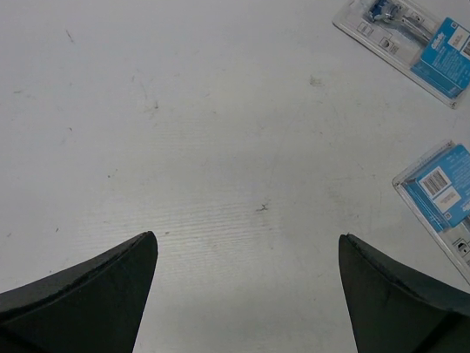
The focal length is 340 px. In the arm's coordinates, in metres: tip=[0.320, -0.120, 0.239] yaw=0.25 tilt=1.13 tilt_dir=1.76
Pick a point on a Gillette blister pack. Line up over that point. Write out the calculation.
Gillette blister pack: pixel (437, 52)
Going straight down, the gripper lands at: (231, 265)
Gap right in the image ≈ 0.248 m
Gap up in the image ≈ 0.263 m
Image right, in the arm's axes = (cos(yaw), sin(yaw)) = (cos(0.25), sin(0.25)) = (0.969, 0.247)
Image up, in the arm's axes = (-sin(yaw), cos(yaw)) = (-0.247, 0.969)
Move = gap right × image right + gap up × image up = 0.248 × (0.969, 0.247) + 0.263 × (-0.247, 0.969) = (0.175, 0.316) m
Goal = tip + move = (0.320, -0.120) + (0.175, 0.316) = (0.495, 0.196) m
Distance to move = √(0.175² + 0.316²) = 0.361 m
Lined up before moving (within 0.02 m)? 0.361 ≥ 0.02, so no
